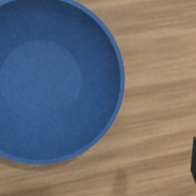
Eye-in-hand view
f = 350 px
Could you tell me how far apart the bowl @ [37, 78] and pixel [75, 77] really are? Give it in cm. That's roughly 2.8 centimetres.
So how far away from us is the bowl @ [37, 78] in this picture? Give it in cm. Maybe 25.2 centimetres.
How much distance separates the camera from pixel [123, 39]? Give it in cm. Maybe 26.6 centimetres.
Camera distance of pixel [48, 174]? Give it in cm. Looks like 26.0 centimetres.
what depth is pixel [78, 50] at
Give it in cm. 25.3 centimetres from the camera.
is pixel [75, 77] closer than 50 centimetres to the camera Yes
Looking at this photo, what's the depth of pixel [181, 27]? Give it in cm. Depth: 27.3 centimetres.
